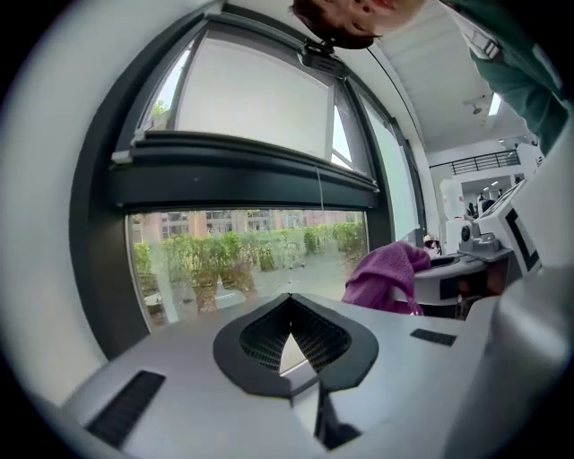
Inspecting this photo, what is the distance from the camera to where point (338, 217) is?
544mm

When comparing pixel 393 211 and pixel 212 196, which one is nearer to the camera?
pixel 212 196

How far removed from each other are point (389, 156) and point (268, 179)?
147.3cm

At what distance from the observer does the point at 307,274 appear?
1.460 feet

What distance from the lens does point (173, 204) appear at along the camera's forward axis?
18.5cm

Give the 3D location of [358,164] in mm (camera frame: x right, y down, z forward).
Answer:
(344, -314, 585)

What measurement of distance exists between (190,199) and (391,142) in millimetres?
1999

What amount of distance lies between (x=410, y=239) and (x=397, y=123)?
1865 millimetres

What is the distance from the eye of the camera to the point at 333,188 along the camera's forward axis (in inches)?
14.57

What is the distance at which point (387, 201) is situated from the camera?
527 mm

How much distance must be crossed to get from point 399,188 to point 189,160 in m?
1.658

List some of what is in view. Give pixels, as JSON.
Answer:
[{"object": "cloth", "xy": [386, 279]}]

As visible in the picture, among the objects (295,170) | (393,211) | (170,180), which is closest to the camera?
(170,180)

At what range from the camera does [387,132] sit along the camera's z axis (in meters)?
1.178

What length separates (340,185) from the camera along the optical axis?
1.274 feet

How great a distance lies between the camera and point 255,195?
0.249 metres

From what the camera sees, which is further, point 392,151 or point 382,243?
point 392,151

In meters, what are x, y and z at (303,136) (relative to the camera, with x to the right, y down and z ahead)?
(0.074, -0.435, 0.568)
